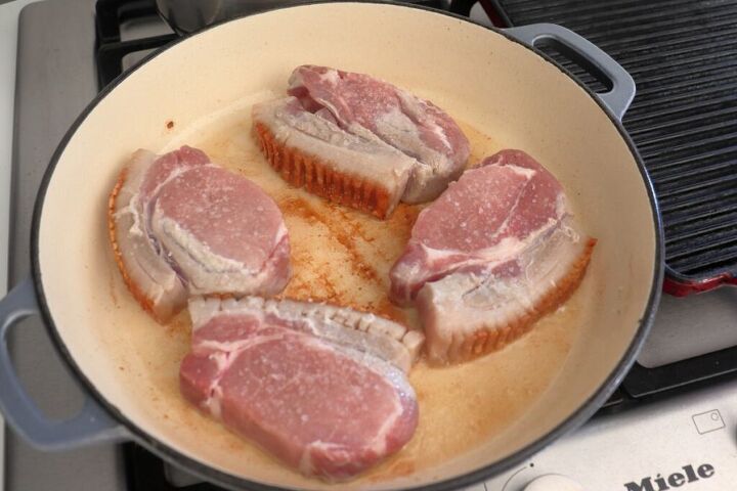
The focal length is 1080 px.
### I'd like to know the distance between pixel (213, 240) and the pan handle at (586, 59). Use cm.
About 22.5 cm, straight-line.

### Let me know the depth of the pan handle at (586, 59). Use cm.
58.6 cm from the camera.

### Is pixel (223, 87) less than 100 cm from the camera?
yes

### closer one? pixel (638, 21) / pixel (440, 309)
I'd say pixel (440, 309).

